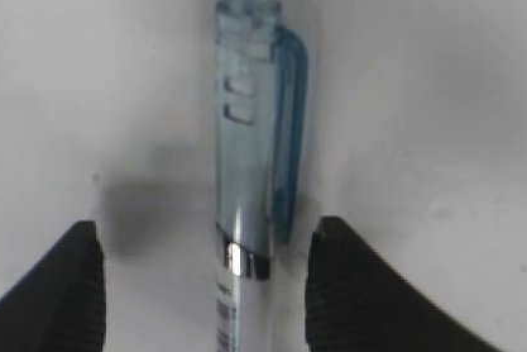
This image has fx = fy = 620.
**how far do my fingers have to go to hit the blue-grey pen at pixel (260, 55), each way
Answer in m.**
0.010 metres right, 0.039 metres up, 0.004 metres back

